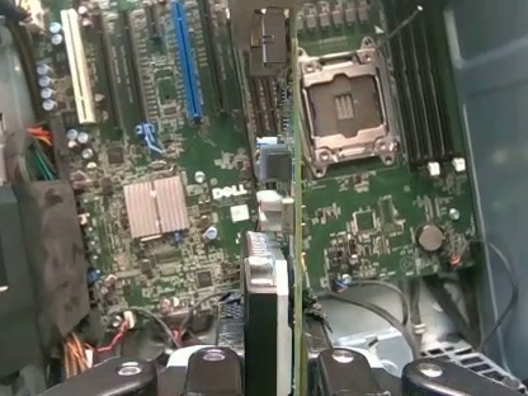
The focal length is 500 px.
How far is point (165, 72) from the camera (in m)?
0.389
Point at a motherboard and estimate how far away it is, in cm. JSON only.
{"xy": [171, 127], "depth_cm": 39.0}
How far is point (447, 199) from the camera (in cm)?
40.0
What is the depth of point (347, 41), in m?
0.394
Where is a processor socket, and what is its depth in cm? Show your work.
Location: (345, 86)
Endpoints: (338, 55), (354, 159)
Size in the image = √((354 − 338)² + (159 − 55)²) = 105 px
Actual size ≈ 8.3 cm
Distance from the camera = focal length × actual size ÷ size in the image = 500 × 8.3 ÷ 105 = 39.5 cm
